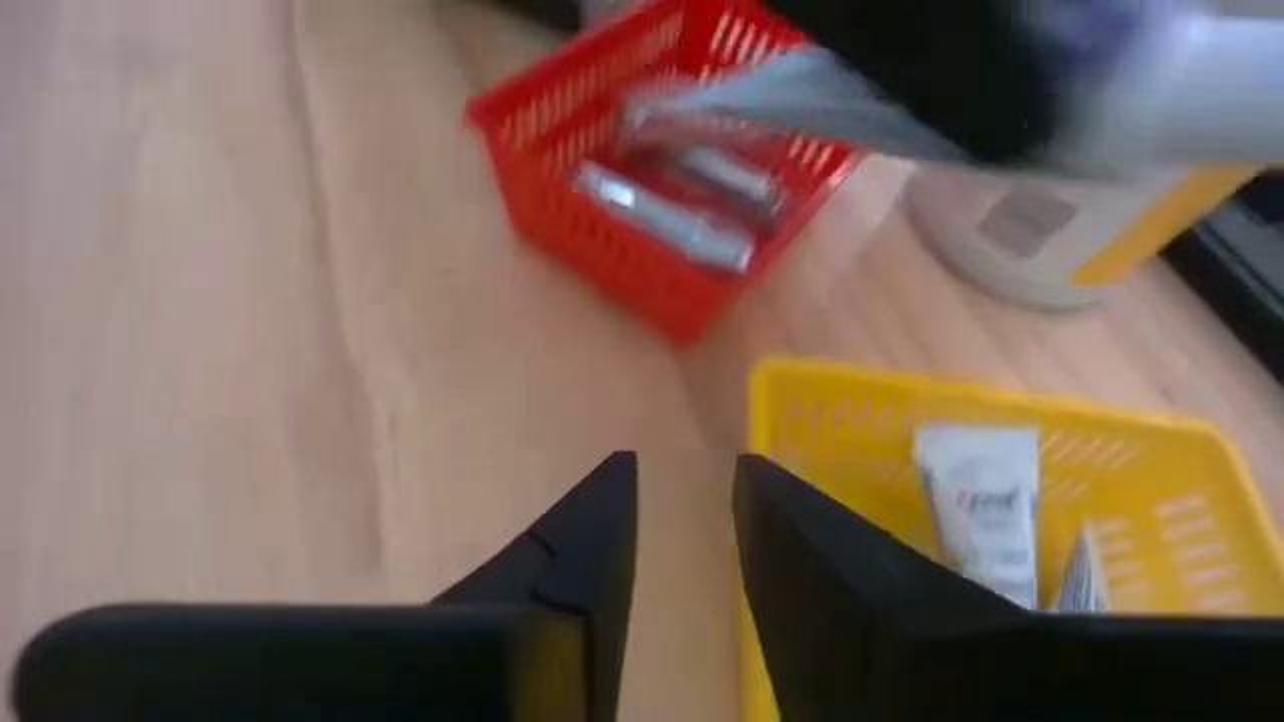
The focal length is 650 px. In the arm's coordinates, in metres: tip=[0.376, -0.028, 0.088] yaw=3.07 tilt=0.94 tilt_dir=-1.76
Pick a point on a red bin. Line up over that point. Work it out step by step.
Red bin: at (643, 141)
Where the gripper would land: (619, 607)
Offset right in the image ≈ 0.005 m
Offset up in the image ≈ 0.190 m
Image right, in the arm's axes = (cos(yaw), sin(yaw)) = (cos(3.07), sin(3.07)) = (-0.997, 0.072)
Image up, in the arm's axes = (-sin(yaw), cos(yaw)) = (-0.072, -0.997)
Move = offset right × image right + offset up × image up = 0.005 × (-0.997, 0.072) + 0.190 × (-0.072, -0.997) = (-0.019, -0.189) m
Target = tip + move = (0.376, -0.028) + (-0.019, -0.189) = (0.357, -0.217) m
Distance to move = √((-0.019)² + (-0.189)²) = 0.190 m
Lined up before moving (within 0.02 m)? 0.190 ≥ 0.02, so no
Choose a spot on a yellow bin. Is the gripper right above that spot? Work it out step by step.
Yellow bin: at (1004, 482)
Where the gripper would land: (619, 607)
Offset right in the image ≈ 0.108 m
Offset up in the image ≈ 0.030 m
Image right, in the arm's axes = (cos(yaw), sin(yaw)) = (cos(3.07), sin(3.07)) = (-0.997, 0.072)
Image up, in the arm's axes = (-sin(yaw), cos(yaw)) = (-0.072, -0.997)
Move = offset right × image right + offset up × image up = 0.108 × (-0.997, 0.072) + 0.030 × (-0.072, -0.997) = (-0.110, -0.022) m
Target = tip + move = (0.376, -0.028) + (-0.110, -0.022) = (0.266, -0.050) m
Distance to move = √((-0.110)² + (-0.022)²) = 0.112 m
Lined up (within 0.02 m)? 0.112 ≥ 0.02, so no
